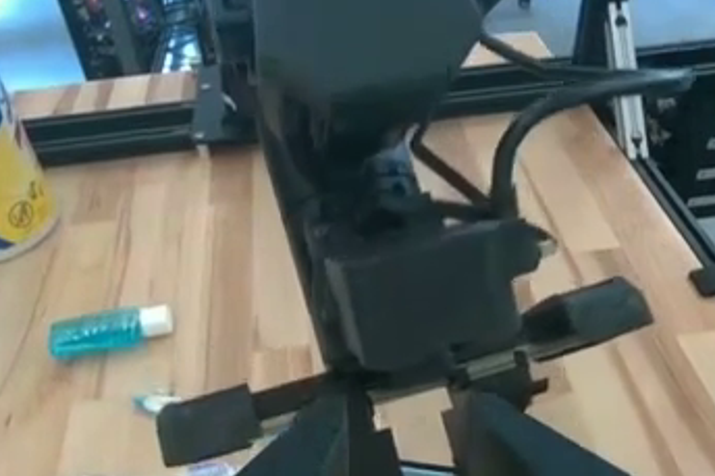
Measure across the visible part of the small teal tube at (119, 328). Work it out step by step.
True span ≈ 9.3 cm
Edges: (48, 343), (170, 319)
Span in the image = √((170 - 48)² + (343 - 319)²) = 124 px
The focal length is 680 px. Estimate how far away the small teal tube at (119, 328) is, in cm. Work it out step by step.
Depth = focal length × true span / span in the image = 680 × 9.3 / 124 = 51.0 cm
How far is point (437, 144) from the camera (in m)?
0.689
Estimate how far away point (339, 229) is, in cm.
24.1
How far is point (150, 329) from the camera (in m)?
0.515
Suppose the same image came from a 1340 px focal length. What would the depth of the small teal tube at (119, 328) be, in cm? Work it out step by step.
Depth = focal length × true span / span in the image = 1340 × 9.3 / 124 = 100.5 cm
